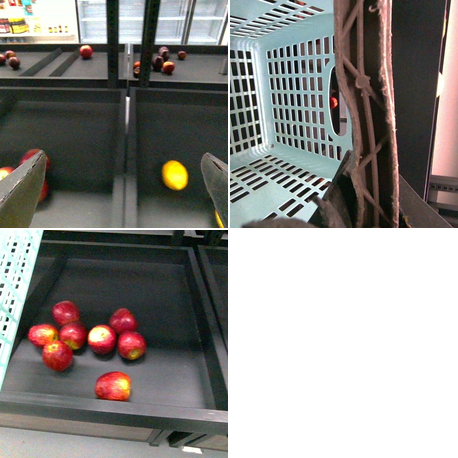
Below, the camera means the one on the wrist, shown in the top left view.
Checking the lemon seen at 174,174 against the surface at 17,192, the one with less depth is the surface at 17,192.
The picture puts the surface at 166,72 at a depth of 46.2 in.
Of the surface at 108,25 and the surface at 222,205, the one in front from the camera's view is the surface at 222,205.
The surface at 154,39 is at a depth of 30.3 in.
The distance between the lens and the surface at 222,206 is 3.4 in.
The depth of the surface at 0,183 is 2.8 in.
